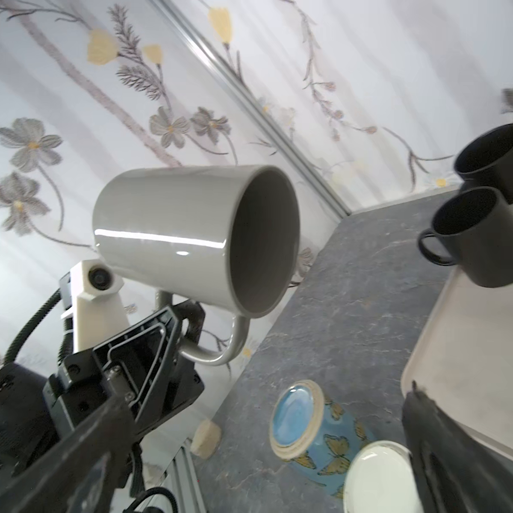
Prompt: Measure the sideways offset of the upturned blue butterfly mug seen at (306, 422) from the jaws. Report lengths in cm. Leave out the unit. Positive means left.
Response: -4.7

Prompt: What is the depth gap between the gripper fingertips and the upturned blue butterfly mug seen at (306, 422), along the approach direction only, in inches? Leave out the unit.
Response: 5.4

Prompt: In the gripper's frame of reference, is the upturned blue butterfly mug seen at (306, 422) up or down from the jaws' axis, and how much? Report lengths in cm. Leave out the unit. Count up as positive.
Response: -21.1

